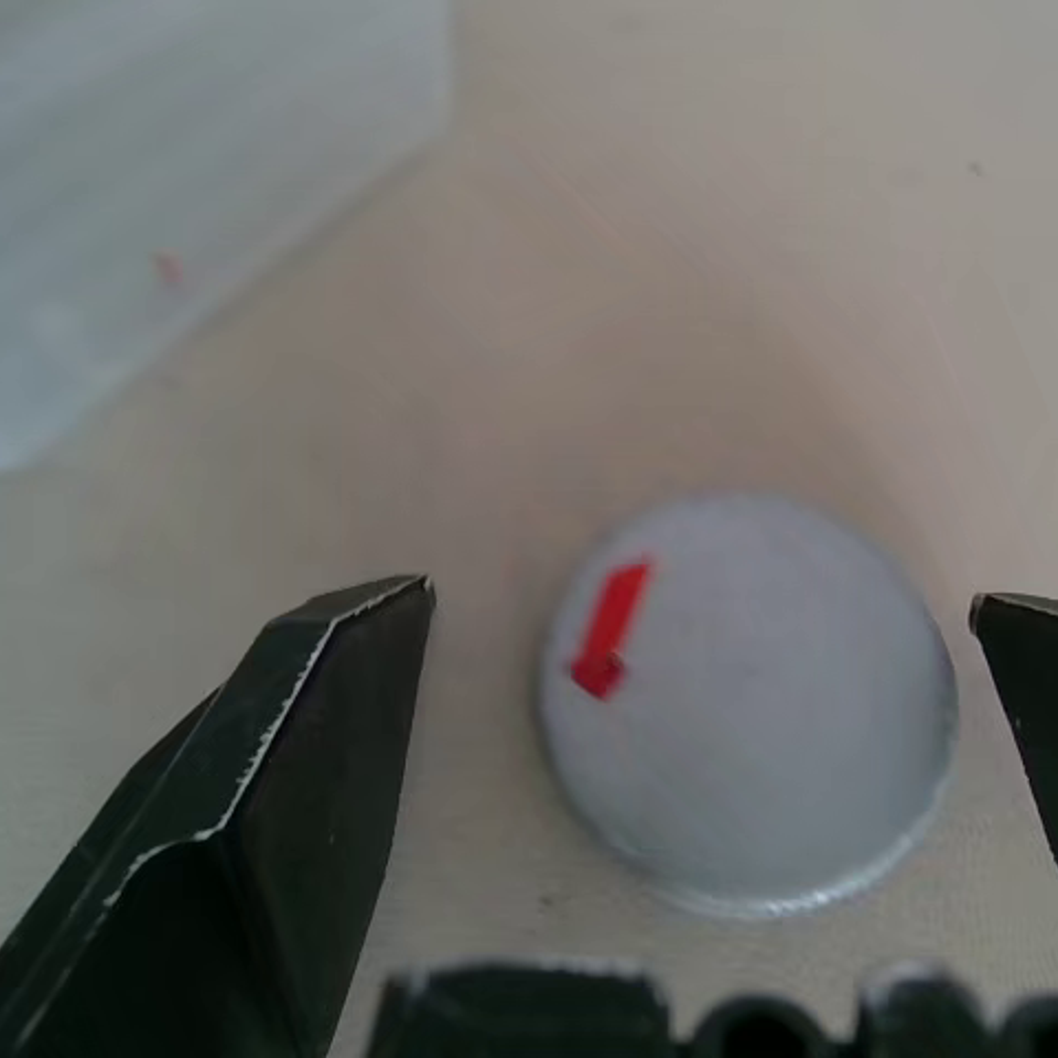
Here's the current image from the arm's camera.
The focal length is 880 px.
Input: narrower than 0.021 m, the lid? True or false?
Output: false
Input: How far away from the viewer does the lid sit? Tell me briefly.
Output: The range from the camera to the lid is 0.100 m.
